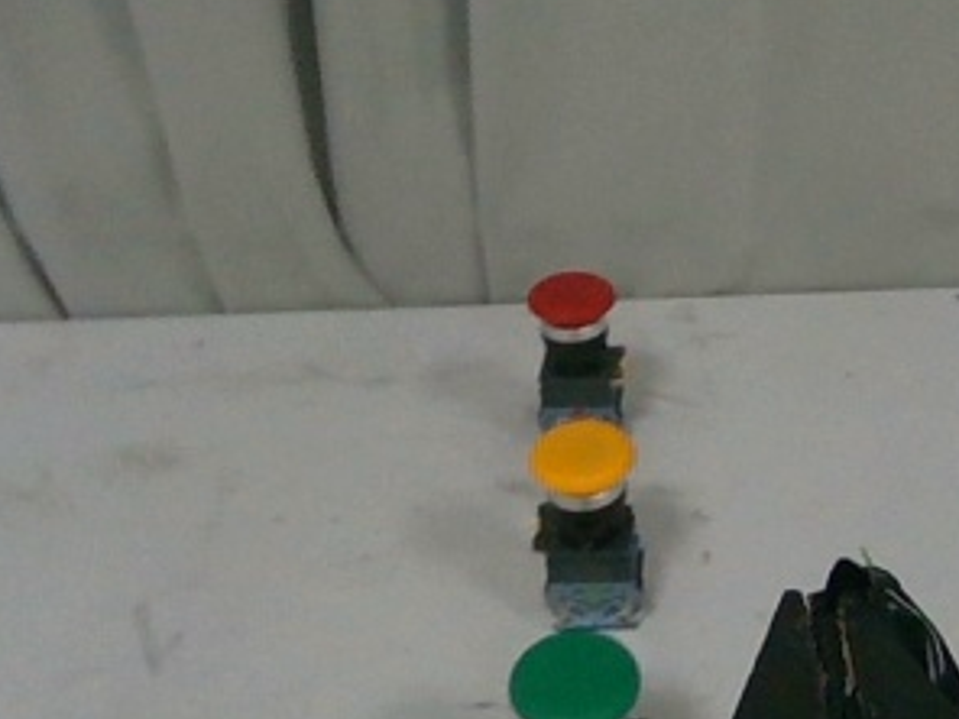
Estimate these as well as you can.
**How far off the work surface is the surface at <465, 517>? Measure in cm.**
Approx. 0.0 centimetres.

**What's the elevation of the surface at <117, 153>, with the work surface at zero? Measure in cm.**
Approx. 10.5 centimetres.

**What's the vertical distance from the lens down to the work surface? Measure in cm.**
Approx. 36.5 centimetres.

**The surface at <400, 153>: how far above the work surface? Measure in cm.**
Approx. 9.8 centimetres.

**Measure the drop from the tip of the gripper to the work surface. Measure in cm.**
Approx. 29.1 centimetres.

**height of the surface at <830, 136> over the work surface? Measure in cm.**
Approx. 9.7 centimetres.

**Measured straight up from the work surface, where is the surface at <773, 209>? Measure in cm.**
Approx. 5.6 centimetres.

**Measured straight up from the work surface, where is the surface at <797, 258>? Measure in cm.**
Approx. 2.5 centimetres.

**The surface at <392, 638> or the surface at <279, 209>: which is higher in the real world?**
The surface at <279, 209>.

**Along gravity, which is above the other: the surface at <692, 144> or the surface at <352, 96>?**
The surface at <352, 96>.

